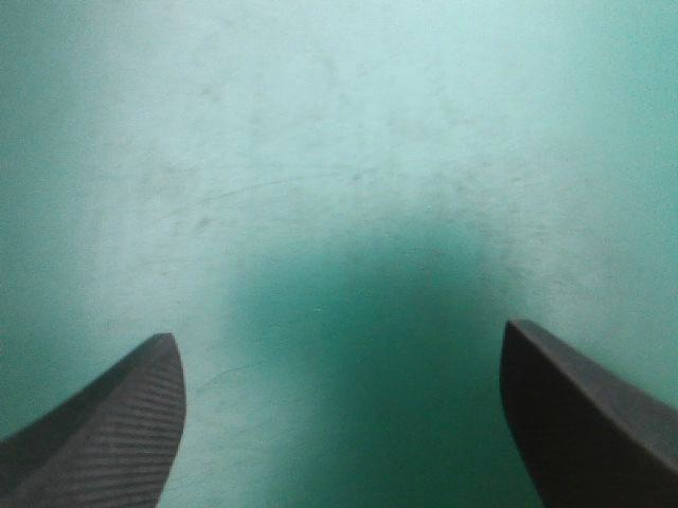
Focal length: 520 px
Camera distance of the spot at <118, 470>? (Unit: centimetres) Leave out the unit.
9

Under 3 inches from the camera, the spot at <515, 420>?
No

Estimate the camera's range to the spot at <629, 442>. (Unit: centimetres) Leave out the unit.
7

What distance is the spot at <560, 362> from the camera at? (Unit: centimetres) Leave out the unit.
10

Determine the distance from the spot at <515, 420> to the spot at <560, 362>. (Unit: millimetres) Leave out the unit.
24

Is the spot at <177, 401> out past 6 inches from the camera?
No

